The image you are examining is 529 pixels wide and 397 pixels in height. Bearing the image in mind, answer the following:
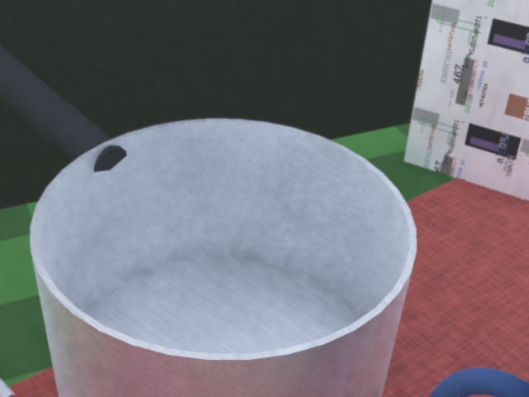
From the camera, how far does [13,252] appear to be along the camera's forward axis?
0.493m

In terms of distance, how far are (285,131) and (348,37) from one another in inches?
22.60

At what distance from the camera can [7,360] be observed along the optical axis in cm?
42.6

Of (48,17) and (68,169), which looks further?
(48,17)

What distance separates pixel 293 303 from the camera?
46.4 centimetres

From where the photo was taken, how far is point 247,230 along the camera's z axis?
0.480 metres

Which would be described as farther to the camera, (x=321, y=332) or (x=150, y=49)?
(x=150, y=49)

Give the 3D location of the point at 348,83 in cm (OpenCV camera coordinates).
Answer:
(10.2, -14.1, 102.3)

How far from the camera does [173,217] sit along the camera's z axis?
46.8 centimetres

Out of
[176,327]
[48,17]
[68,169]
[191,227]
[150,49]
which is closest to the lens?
[68,169]

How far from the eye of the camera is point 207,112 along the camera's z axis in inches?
37.78

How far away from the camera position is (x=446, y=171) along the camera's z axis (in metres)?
0.577

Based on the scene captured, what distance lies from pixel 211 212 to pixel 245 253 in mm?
35

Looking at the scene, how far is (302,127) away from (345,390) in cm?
70.7

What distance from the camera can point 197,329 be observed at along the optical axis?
0.444 meters

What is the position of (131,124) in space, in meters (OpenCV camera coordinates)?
(-0.147, -0.082, 0.926)

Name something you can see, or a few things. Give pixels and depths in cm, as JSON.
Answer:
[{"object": "pot", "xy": [212, 257], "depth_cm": 49.1}]

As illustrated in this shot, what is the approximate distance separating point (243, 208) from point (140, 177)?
2.51 inches
